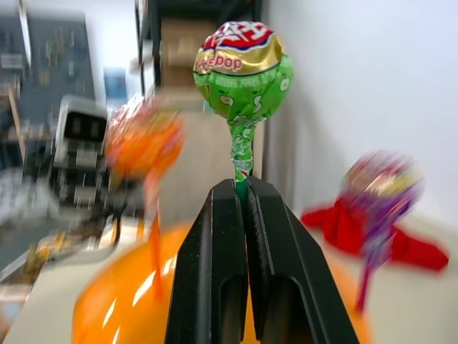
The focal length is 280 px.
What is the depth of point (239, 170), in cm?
9.4
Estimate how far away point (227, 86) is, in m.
0.094
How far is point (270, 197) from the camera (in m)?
0.080
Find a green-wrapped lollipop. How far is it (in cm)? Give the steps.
Location: (242, 66)
Edges: (214, 110), (291, 79)
Span in pixels = √((291 - 214)² + (110 - 79)²) = 83 px
Physical span ≈ 2.9 cm
Depth = focal length · physical span / span in pixels = 280 · 2.9 / 83 = 9.8 cm
